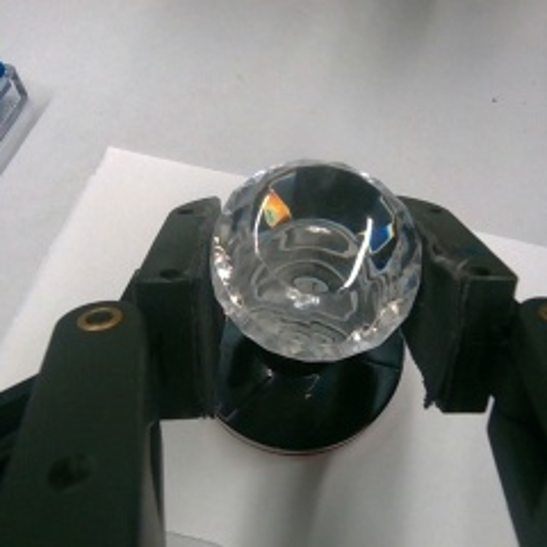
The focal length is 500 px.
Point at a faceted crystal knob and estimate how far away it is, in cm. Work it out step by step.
Pixel: (315, 260)
Edge pixels: (316, 162), (316, 361)
Span in pixels = 361 - 162 = 199 px
Physical span ≈ 3.2 cm
Distance = focal length · physical span / span in pixels = 500 · 3.2 / 199 = 8.0 cm
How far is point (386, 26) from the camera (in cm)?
19.7
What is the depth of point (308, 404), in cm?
10.6
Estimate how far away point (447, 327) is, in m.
0.079
